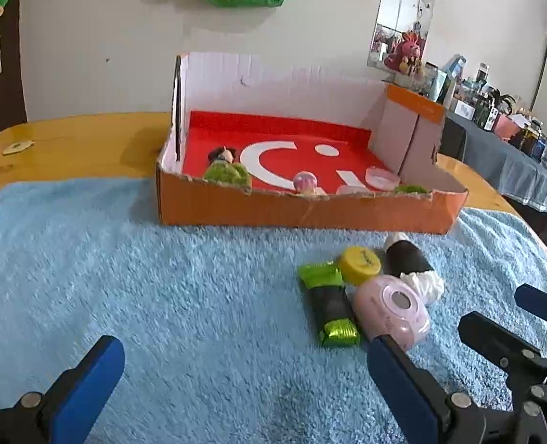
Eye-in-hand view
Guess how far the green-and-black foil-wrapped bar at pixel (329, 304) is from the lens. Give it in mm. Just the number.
162
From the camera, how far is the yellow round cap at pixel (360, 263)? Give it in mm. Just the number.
195
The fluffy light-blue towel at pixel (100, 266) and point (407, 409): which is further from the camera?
fluffy light-blue towel at pixel (100, 266)
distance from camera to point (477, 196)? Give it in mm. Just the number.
411
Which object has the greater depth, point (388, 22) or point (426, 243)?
point (388, 22)
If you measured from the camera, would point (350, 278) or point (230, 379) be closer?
point (230, 379)
